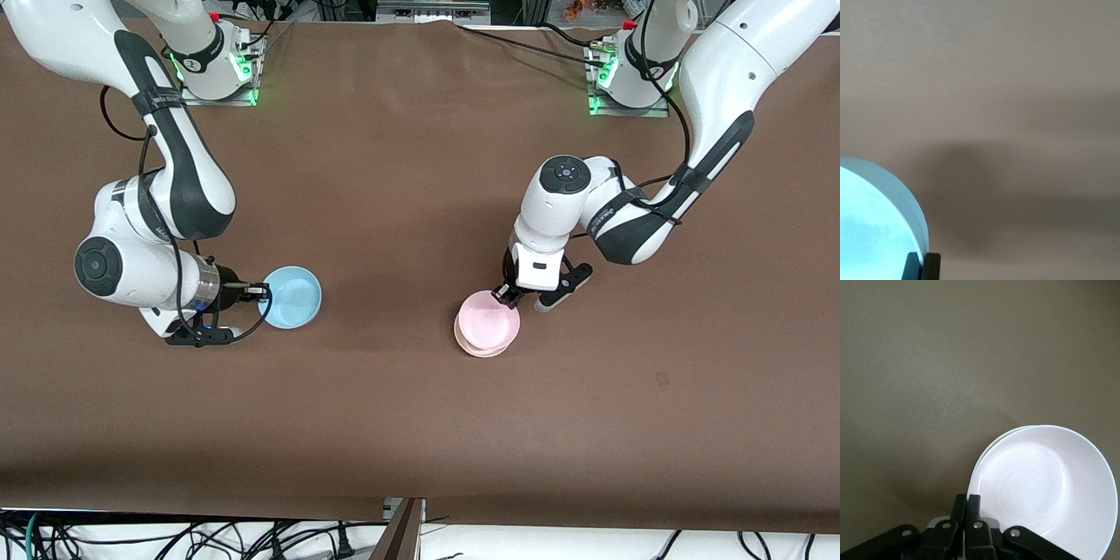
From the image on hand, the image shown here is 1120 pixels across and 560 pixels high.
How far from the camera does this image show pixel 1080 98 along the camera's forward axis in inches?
9.94

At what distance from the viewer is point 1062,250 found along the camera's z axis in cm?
28.3

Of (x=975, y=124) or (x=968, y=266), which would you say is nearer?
(x=975, y=124)

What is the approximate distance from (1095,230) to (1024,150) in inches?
3.73

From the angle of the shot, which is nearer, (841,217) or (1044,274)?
(841,217)

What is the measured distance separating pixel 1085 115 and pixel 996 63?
0.082 meters

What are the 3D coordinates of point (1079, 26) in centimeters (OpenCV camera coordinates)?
(7.3, -8.4, 24.2)

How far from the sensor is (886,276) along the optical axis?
0.599ft

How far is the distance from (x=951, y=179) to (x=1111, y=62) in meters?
0.161

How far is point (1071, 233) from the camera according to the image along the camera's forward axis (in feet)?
0.913

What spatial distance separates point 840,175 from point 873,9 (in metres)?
0.155

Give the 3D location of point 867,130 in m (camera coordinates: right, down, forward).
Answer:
(-0.107, -0.010, 0.282)

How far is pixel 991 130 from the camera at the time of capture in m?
0.267

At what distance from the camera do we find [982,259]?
0.297 metres

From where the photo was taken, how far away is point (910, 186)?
0.289 m

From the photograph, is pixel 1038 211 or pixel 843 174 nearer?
pixel 843 174

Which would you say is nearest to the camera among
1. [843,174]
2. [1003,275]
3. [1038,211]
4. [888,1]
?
[843,174]

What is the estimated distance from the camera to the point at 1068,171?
0.874 feet

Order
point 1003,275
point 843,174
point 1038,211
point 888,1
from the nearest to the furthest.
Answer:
point 843,174
point 888,1
point 1038,211
point 1003,275

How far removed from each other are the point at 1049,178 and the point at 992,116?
0.238 feet

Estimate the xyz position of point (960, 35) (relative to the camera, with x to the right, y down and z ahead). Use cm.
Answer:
(-1.6, -8.4, 25.3)

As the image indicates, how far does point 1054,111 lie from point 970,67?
0.254ft

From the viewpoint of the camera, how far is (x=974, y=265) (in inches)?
11.81
